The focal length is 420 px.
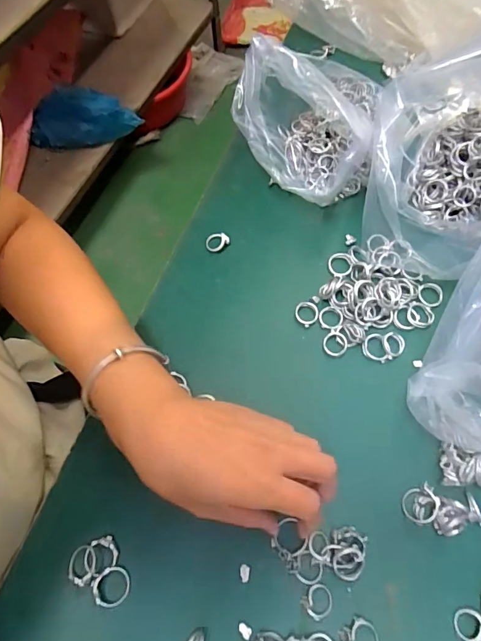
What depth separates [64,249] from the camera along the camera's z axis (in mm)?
316

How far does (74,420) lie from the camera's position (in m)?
0.417

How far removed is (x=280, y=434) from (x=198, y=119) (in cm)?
138.6

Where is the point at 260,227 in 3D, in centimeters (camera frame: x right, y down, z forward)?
(2.0, -9.3, 40.5)

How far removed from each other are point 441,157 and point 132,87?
135.0cm

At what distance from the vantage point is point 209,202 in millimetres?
411

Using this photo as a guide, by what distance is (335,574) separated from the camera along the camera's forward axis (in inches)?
11.36

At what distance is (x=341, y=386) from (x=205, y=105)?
4.480 feet

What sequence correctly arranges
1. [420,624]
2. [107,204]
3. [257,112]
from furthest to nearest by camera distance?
1. [107,204]
2. [257,112]
3. [420,624]

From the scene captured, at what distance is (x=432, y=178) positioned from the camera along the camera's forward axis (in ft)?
1.292

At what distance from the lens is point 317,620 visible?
0.278 metres

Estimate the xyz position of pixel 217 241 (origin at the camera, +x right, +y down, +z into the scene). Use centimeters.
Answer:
(-2.1, -7.6, 39.0)

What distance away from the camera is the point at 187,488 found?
9.71 inches

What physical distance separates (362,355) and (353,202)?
160mm

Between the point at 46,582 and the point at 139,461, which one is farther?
the point at 46,582

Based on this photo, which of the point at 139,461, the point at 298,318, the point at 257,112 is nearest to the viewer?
the point at 139,461

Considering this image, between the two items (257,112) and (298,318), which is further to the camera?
(257,112)

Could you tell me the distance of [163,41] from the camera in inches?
53.11

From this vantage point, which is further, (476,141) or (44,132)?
(44,132)

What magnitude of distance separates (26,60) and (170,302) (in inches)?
47.06

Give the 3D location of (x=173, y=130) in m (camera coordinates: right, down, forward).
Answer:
(-0.230, -0.660, 1.415)

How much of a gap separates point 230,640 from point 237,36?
1.684 m

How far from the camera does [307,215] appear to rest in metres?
0.413
